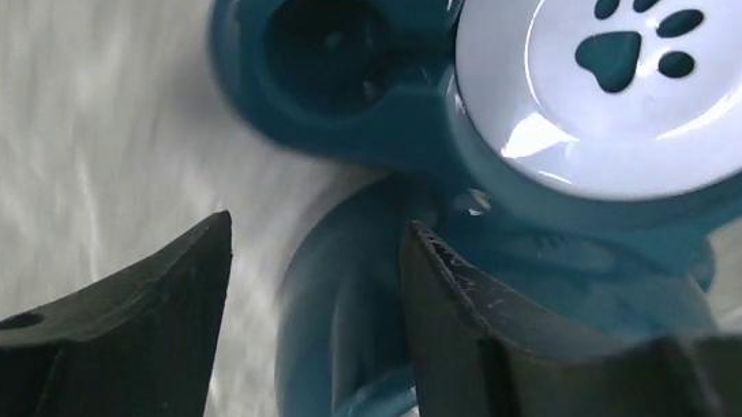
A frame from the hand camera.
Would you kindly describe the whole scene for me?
Two dark gripper fingers reach in from the bottom of the view towards glossy teal plastic items. One of them holds a white, rounded piece marked with a paw print. They rest on a pale, blurry surface with light streaks.
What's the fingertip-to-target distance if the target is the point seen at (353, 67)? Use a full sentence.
Right now, the point seen at (353, 67) is 5 cm from the gripper tips.
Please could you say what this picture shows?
The picture shows a close-up of a dark gripper near shiny teal plastic objects, one with a white paw-print piece, on a pale surface.
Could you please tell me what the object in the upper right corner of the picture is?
It looks like a white, rounded piece with a dark paw print on it, set in a teal plastic item.
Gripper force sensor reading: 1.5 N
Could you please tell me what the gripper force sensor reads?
It reads 1.5 N.
